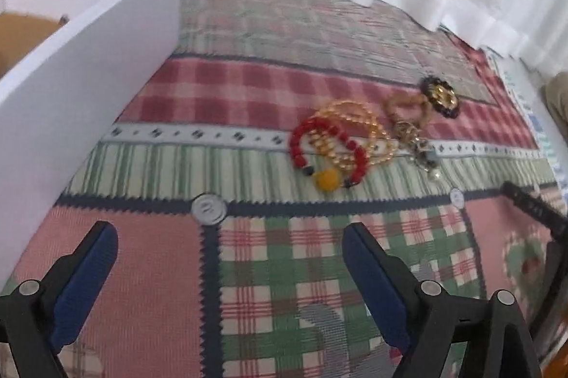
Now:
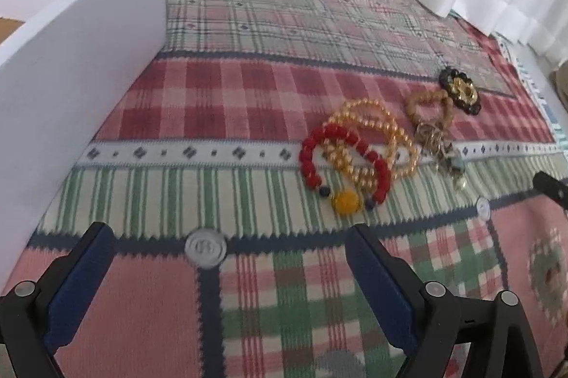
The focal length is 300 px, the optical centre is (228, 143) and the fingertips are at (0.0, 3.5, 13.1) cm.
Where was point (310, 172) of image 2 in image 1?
[297, 155]
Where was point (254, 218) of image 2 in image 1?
[249, 188]
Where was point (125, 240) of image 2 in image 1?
[142, 201]
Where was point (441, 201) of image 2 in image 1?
[415, 187]
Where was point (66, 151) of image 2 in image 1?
[92, 132]
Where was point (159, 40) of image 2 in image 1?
[173, 43]
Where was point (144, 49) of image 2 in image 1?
[161, 50]
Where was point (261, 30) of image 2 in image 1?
[261, 38]
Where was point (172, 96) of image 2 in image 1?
[184, 88]
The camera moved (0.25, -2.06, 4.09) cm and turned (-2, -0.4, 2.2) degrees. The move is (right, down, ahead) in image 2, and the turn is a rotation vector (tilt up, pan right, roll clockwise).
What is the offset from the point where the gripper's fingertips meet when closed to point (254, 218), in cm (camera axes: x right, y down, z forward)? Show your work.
Match in image 1: (249, 188)
Lens distortion: small
With the camera's turn undone = (249, 188) rotated by (2, 0.4, -2.2) degrees = (253, 176)
Disparity in y = 176 - 218 = -42 px
Pixels from centre = 176 - 143 = 33 px
Depth = (focal length * move down - pixels from centre * move ahead) / disparity = (300 * (-2.06) - 33 * 4.09) / (-42) = (-618 - 134.97) / (-42) = -752.97 / (-42) = 17.9 cm
Right of the camera = (x - centre x) * depth / focal length = (254 - 228) * 17.9 / 300 = 1.6 cm
Down from the camera = (y - centre y) * depth / focal length = (218 - 143) * 17.9 / 300 = 4.5 cm
Offset = (right, down, depth) - fingertips = (1.6, 4.5, 17.9) - (0.0, 3.5, 13.1) = (1.6, 1.0, 4.8) cm
Would closing now pinch that exact spot? no
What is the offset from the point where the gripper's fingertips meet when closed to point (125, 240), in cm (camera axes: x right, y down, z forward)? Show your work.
Match in image 1: (142, 201)
Lens distortion: too large to triangulate
Depth ~ 15.8 cm
Right of the camera ~ -5.9 cm
Down from the camera ~ 5.6 cm
Offset = (right, down, depth) - fingertips = (-5.9, 5.6, 15.8) - (0.0, 3.5, 13.1) = (-5.9, 2.1, 2.7) cm
Would closing now pinch that exact spot? no
